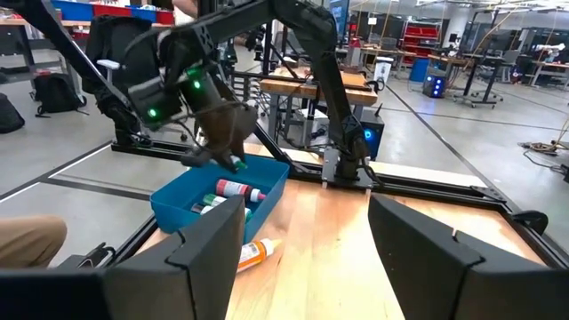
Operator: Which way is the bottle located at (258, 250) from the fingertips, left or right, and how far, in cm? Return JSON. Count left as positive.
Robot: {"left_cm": 5.1}
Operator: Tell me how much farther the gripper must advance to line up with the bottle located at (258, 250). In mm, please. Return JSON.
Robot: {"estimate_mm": 285}
